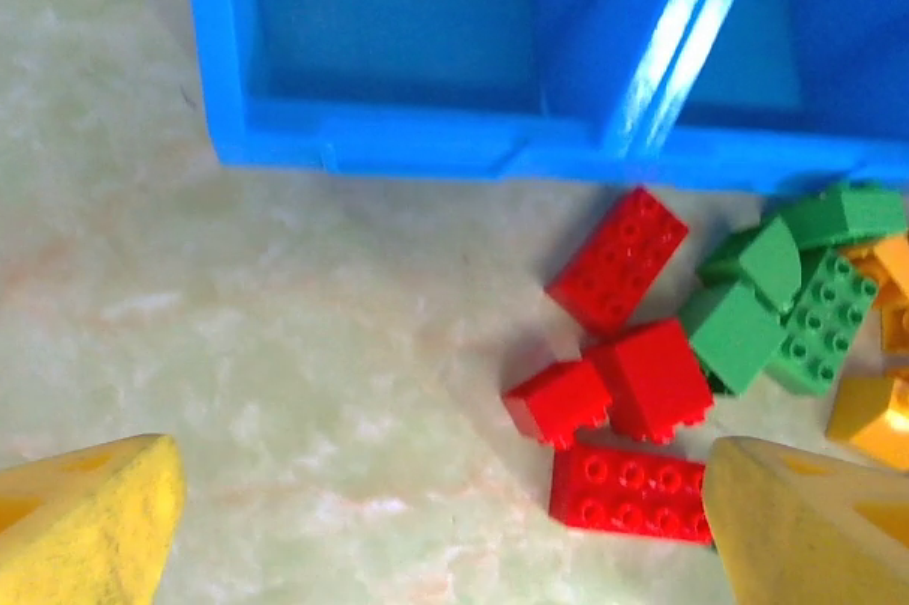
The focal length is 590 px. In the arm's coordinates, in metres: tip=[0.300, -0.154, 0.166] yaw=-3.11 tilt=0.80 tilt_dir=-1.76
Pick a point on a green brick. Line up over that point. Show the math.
Green brick: at (733, 334)
Where the gripper would land: (361, 415)
Offset right in the picture ~ 0.150 m
Offset up in the picture ~ 0.034 m
Picture right, in the arm's axes = (cos(yaw), sin(yaw)) = (cos(-3.11), sin(-3.11)) = (-1.000, -0.032)
Picture up, in the arm's axes = (-sin(yaw), cos(yaw)) = (0.032, -1.000)
Move = offset right * picture right + offset up * picture up = 0.150 * (-1.000, -0.032) + 0.034 * (0.032, -1.000) = (-0.149, -0.039) m
Target = tip + move = (0.300, -0.154) + (-0.149, -0.039) = (0.151, -0.193) m
Distance to move = sqrt((-0.149)**2 + (-0.039)**2) = 0.154 m
Lined up before the move (within 0.02 m)? 0.154 >= 0.02, so no
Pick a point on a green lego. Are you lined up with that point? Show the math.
Green lego: at (836, 297)
Where the gripper would land: (361, 415)
Offset right in the picture ~ 0.212 m
Offset up in the picture ~ 0.054 m
Picture right, in the arm's axes = (cos(yaw), sin(yaw)) = (cos(-3.11), sin(-3.11)) = (-1.000, -0.032)
Picture up, in the arm's axes = (-sin(yaw), cos(yaw)) = (0.032, -1.000)
Move = offset right * picture right + offset up * picture up = 0.212 * (-1.000, -0.032) + 0.054 * (0.032, -1.000) = (-0.210, -0.061) m
Target = tip + move = (0.300, -0.154) + (-0.210, -0.061) = (0.090, -0.215) m
Distance to move = sqrt((-0.210)**2 + (-0.061)**2) = 0.219 m
Lined up (within 0.02 m)? 0.219 >= 0.02, so no
